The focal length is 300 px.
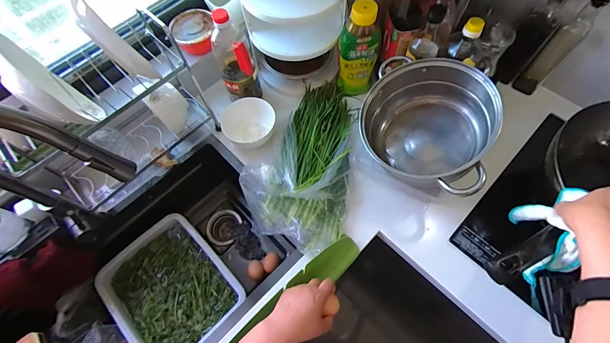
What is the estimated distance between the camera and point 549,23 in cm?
65.9

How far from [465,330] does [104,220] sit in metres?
1.289

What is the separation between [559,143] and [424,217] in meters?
0.282

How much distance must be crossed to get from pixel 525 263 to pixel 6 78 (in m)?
0.838

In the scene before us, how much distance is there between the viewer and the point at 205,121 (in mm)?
725

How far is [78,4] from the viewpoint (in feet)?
1.479

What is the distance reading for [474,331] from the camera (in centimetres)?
115.1

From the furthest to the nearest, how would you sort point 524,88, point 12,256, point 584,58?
point 524,88 > point 584,58 > point 12,256

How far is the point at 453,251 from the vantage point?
2.145 feet

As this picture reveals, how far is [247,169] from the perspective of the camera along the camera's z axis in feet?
2.096

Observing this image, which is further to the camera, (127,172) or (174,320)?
(174,320)

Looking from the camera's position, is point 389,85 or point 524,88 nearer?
point 389,85

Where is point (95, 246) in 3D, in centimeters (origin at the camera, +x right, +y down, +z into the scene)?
(-47.9, 17.2, 69.4)

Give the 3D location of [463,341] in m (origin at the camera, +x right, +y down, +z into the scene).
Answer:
(0.615, 0.661, 1.181)

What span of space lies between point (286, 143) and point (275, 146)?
1.12 inches

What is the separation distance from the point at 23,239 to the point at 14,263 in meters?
0.078

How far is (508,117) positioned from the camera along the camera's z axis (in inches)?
30.56

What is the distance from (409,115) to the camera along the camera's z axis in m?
0.727

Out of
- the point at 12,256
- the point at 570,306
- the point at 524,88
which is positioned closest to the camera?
the point at 570,306

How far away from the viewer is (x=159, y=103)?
0.641 metres

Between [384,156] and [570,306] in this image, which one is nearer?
[570,306]

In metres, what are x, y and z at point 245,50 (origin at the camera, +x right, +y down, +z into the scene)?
(-0.132, -0.268, 0.673)

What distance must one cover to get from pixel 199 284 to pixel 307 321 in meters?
0.361
